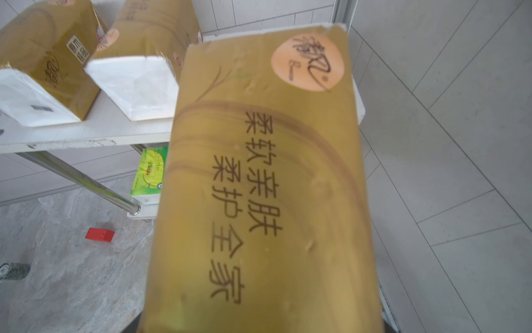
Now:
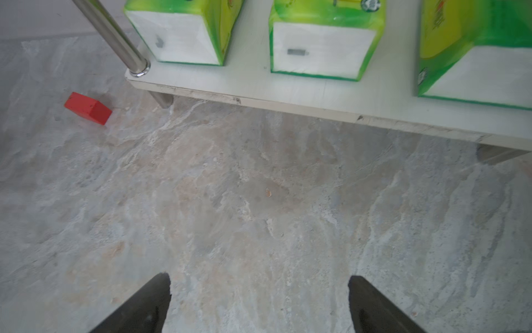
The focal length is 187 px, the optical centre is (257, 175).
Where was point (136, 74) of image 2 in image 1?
[133, 214]
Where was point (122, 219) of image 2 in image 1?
[132, 296]
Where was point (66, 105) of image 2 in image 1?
[83, 236]
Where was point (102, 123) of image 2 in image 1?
[109, 241]
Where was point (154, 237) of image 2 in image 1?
hidden
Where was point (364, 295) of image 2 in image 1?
on the gripper
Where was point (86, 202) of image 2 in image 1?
[106, 293]
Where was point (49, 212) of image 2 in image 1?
[81, 308]
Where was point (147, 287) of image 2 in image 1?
on the gripper
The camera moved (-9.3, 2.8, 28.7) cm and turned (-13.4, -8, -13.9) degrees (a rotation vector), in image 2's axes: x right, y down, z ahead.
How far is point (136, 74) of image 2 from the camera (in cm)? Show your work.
Match in image 1: (133, 214)
Lens distortion: small, but non-square pixels can throw off triangulation
Depth by eye ~ 25.9 cm
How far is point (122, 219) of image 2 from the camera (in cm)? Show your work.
Match in image 1: (132, 296)
Lens distortion: small, but non-square pixels can throw off triangulation
Depth by eye ~ 27.5 cm
